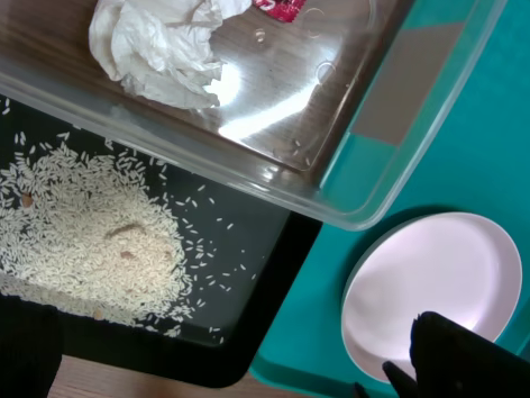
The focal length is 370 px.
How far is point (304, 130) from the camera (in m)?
0.30
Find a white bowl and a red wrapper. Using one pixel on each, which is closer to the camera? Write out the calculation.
White bowl: pixel (438, 267), depth ≈ 35.5 cm
Red wrapper: pixel (279, 10), depth ≈ 25.8 cm
Depths: 25.8 < 35.5
Closer to the camera: red wrapper
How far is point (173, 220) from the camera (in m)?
0.30
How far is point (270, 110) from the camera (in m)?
0.29
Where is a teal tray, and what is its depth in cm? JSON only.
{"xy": [509, 165], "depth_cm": 34.1}
